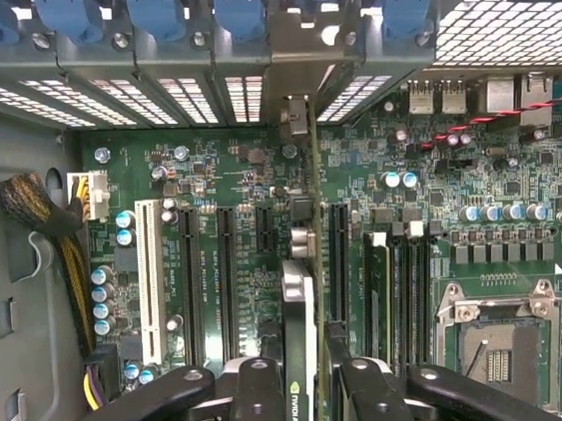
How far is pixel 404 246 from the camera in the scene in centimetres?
21.9

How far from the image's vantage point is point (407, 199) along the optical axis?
8.74 inches

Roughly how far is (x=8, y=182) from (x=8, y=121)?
0.095 ft

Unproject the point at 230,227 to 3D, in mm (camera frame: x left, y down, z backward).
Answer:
(28, 10, -215)

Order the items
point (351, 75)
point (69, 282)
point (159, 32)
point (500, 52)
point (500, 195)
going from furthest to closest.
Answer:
point (500, 195), point (69, 282), point (500, 52), point (351, 75), point (159, 32)

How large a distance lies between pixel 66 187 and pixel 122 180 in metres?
0.03

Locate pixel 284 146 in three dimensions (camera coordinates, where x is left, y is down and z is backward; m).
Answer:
(-0.002, -0.035, -0.216)

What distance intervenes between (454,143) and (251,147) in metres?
0.11

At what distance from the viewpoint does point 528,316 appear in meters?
0.23

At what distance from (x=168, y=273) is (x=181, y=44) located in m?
0.14

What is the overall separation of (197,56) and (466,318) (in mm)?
202

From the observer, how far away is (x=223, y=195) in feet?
0.71

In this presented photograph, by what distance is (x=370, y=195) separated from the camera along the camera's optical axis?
8.69 inches

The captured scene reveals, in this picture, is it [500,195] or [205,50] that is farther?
[500,195]

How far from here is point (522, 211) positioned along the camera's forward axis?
0.738ft

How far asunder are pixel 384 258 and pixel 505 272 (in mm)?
85

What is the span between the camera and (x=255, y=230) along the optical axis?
0.715ft

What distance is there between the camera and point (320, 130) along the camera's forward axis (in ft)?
0.71

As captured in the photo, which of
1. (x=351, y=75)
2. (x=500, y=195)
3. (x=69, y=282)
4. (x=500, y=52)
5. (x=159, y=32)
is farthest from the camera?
(x=500, y=195)

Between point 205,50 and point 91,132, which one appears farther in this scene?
point 91,132

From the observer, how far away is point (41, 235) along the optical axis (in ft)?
0.55

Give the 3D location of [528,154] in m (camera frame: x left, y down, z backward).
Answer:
(-0.144, -0.033, -0.225)

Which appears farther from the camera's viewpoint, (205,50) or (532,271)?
(532,271)
